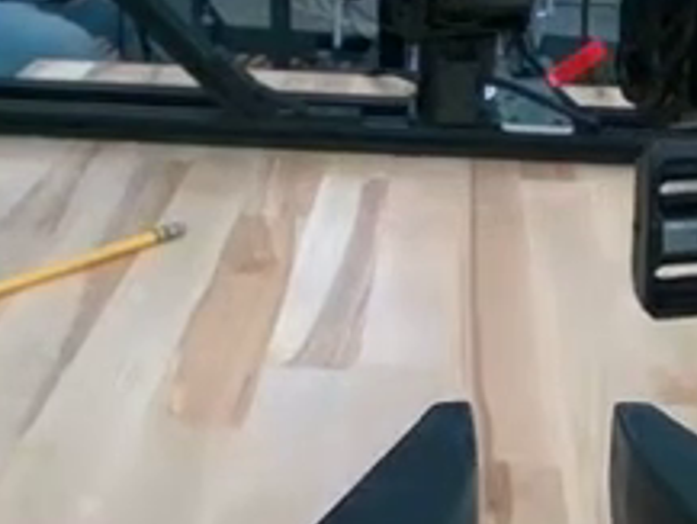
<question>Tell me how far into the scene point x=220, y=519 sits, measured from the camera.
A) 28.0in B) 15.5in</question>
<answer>B) 15.5in</answer>
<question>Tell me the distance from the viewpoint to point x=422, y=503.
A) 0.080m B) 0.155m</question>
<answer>A) 0.080m</answer>
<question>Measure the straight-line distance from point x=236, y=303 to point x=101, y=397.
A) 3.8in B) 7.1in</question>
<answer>A) 3.8in</answer>
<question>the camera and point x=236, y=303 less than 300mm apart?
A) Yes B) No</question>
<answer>B) No</answer>
